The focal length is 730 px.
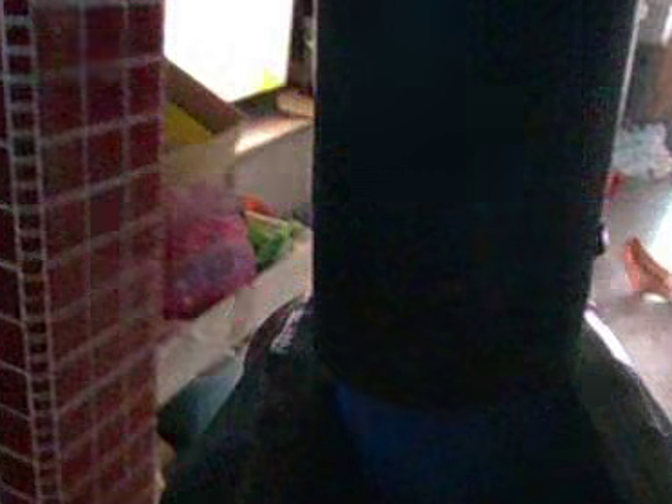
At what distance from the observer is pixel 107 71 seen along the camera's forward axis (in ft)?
1.98

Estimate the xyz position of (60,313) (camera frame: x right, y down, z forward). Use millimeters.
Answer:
(-235, 52, 629)

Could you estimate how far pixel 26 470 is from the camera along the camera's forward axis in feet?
2.25

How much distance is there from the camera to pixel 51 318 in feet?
2.03

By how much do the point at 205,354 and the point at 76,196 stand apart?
422 mm

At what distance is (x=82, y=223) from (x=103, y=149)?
65 mm

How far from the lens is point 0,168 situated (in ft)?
1.85

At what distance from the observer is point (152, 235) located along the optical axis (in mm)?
731

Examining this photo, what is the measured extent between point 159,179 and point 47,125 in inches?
6.39

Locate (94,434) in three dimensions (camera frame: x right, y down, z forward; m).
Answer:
(-0.239, 0.180, 0.725)

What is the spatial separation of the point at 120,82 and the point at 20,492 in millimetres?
400

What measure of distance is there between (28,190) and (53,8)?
0.14 m

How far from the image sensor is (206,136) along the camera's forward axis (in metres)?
1.22

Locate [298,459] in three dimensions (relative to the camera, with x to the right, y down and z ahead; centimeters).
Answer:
(-0.3, 1.8, 6.2)

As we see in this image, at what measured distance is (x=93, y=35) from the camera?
57.8cm

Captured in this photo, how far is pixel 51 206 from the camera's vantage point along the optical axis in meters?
0.58

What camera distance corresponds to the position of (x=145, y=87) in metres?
0.66
